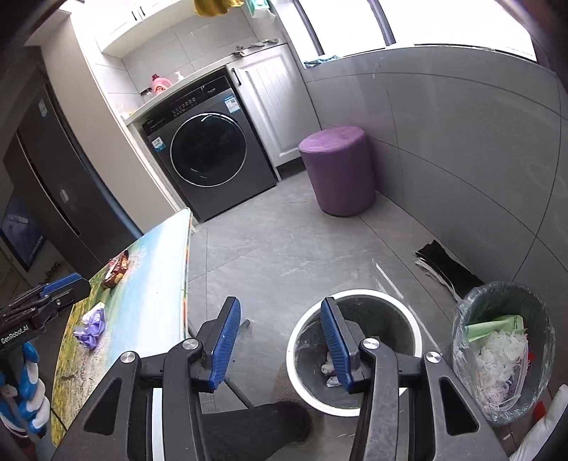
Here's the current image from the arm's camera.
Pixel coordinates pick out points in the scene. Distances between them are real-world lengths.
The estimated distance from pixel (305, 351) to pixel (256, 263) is 621 mm.
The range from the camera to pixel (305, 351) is 409 mm.
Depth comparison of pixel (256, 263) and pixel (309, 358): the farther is pixel (256, 263).
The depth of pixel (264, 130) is 1245 mm.
